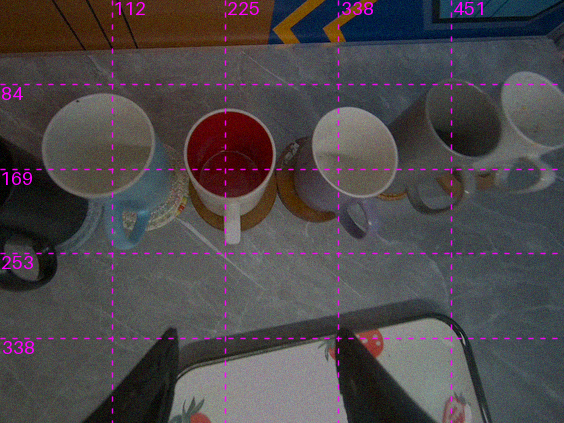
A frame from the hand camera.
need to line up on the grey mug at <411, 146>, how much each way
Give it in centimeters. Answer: right 15.7, up 3.2
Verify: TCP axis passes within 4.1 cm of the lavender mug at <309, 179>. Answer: No
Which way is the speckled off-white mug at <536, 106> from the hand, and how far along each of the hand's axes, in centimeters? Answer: right 34.3, up 6.1, forward 24.4
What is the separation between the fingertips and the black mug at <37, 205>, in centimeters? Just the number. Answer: 22.4
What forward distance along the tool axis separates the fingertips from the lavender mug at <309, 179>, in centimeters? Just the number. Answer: 16.9
